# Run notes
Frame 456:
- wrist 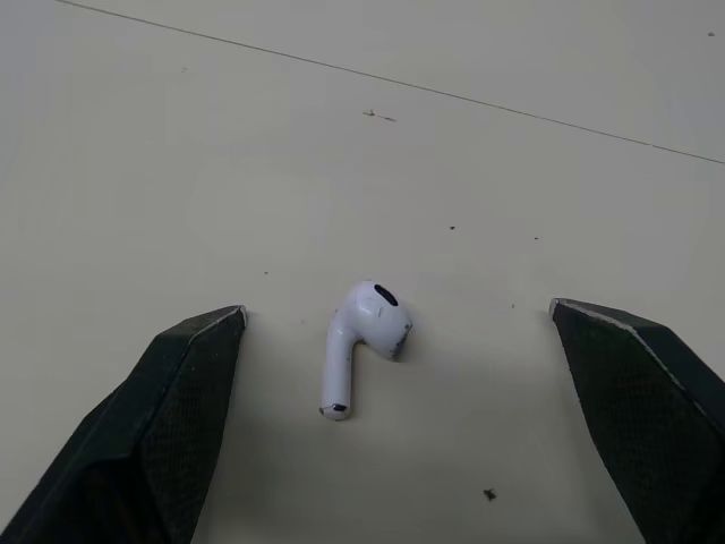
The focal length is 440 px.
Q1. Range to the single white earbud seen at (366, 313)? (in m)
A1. Estimated at 0.105 m.

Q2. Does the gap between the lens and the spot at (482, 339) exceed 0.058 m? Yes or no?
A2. Yes

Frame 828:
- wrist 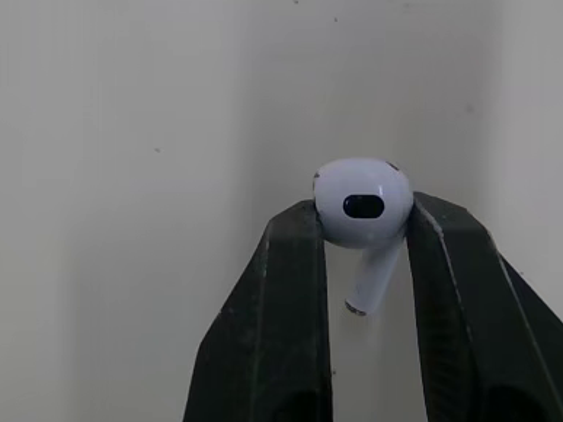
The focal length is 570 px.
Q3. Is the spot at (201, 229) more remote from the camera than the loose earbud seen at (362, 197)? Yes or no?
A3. Yes

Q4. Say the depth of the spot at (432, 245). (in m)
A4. Estimated at 0.079 m.

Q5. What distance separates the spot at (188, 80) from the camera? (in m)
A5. 0.110 m.

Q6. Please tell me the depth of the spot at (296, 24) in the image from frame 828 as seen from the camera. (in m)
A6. 0.107 m, roughly.

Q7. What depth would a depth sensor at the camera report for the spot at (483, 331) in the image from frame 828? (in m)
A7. 0.065 m from the camera.

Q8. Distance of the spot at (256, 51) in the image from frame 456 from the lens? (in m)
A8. That's 0.176 m.

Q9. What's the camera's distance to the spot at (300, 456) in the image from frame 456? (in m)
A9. About 0.094 m.

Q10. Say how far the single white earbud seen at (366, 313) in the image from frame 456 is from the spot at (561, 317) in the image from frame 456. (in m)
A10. Somewhere around 0.047 m.

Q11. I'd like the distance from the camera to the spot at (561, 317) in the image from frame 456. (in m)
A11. The camera is 0.107 m from the spot at (561, 317) in the image from frame 456.

